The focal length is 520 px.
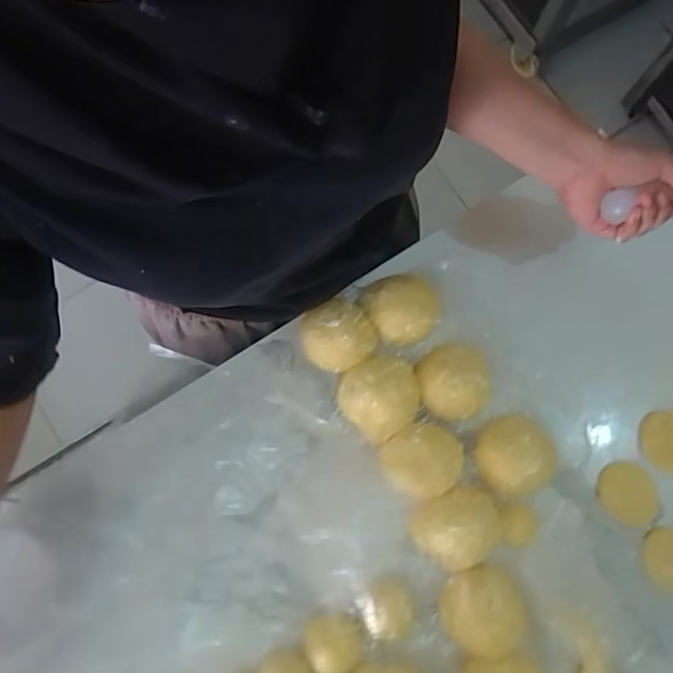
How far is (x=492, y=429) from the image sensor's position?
1.498ft

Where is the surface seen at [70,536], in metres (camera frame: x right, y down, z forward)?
(-0.228, 0.172, 0.449)

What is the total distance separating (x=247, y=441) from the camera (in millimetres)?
488

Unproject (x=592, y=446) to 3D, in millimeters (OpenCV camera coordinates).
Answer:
(247, 106, 505)

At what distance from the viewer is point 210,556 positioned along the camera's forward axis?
0.470m

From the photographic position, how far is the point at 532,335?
20.89 inches

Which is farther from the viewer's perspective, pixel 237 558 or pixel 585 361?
pixel 585 361

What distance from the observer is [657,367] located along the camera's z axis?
51.2 centimetres

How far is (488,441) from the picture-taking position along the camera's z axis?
1.492 feet

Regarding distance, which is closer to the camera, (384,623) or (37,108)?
(37,108)

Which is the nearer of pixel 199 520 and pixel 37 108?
pixel 37 108

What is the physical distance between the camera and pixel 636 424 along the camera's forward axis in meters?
0.509

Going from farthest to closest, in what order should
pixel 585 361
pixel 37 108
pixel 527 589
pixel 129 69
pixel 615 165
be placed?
pixel 585 361, pixel 527 589, pixel 615 165, pixel 37 108, pixel 129 69

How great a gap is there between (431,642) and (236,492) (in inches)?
8.15

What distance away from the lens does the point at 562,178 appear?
42.1cm

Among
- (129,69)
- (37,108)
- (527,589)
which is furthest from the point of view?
(527,589)

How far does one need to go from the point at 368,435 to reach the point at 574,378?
0.710 ft

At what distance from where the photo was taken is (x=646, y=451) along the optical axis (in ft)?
1.658

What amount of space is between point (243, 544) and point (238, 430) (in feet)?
0.333

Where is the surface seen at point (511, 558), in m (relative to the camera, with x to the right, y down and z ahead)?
(0.148, 0.188, 0.444)

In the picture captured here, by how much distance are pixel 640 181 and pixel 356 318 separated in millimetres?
249

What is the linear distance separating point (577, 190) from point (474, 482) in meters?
0.255

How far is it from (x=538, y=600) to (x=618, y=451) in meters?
0.166
